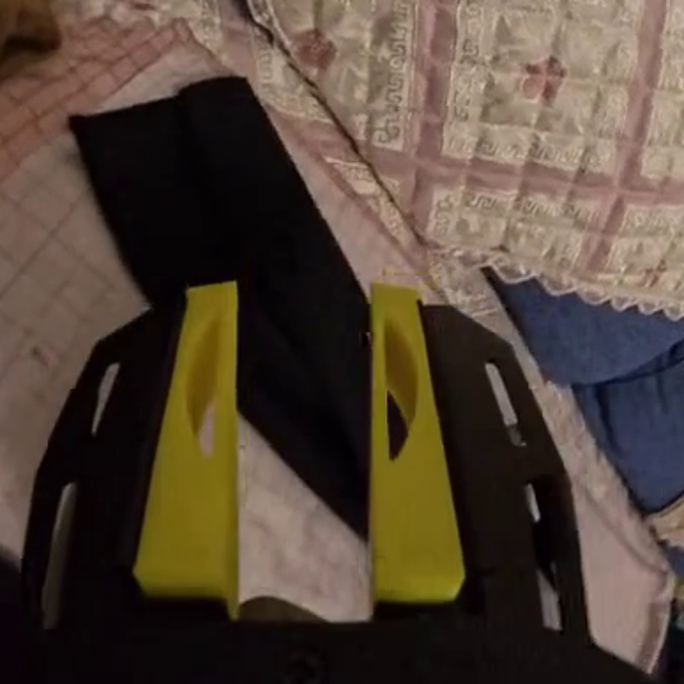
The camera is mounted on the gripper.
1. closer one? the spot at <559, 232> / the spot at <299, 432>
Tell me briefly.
The spot at <299, 432>, I think.
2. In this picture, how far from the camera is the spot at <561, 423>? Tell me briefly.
The depth is 78.9 cm.
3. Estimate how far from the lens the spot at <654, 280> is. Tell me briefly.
Around 53.5 cm.
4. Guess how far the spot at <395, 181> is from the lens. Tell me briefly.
Close to 47.4 cm.
